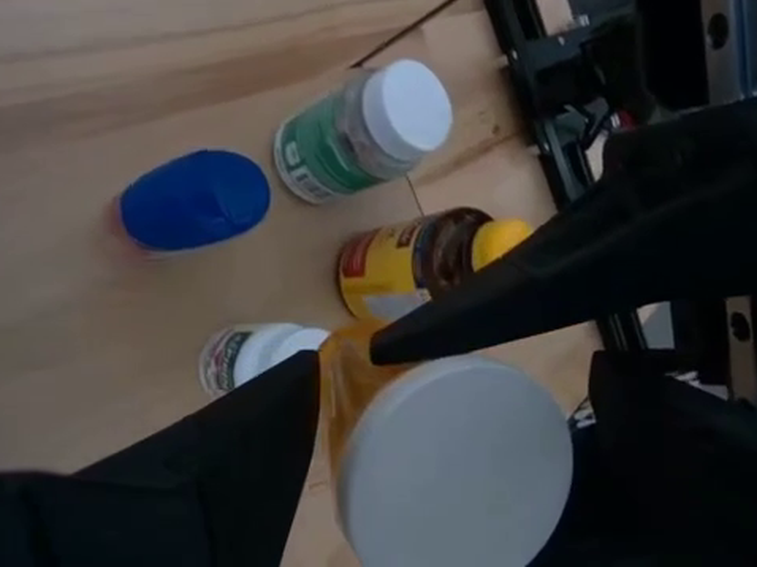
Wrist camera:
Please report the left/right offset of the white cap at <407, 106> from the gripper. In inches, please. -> Roughly 0.5 in left.
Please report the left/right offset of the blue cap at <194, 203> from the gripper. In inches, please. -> Roughly 4.0 in left.
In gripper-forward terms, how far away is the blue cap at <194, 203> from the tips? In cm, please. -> Looks like 11.6 cm.
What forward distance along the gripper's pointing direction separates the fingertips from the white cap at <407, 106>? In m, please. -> 0.182 m.
